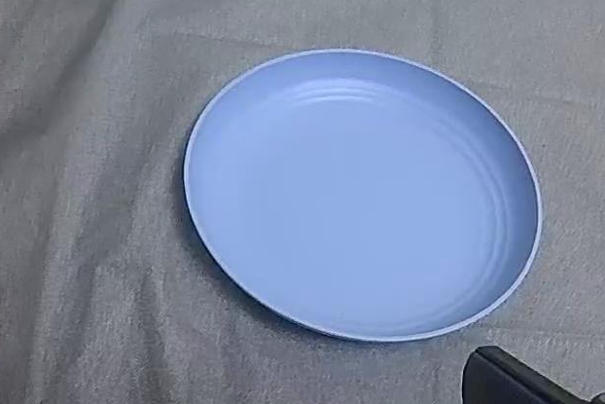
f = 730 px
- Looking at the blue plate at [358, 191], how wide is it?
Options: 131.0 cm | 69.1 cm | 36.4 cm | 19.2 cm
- 19.2 cm
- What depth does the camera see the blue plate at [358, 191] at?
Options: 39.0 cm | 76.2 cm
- 39.0 cm
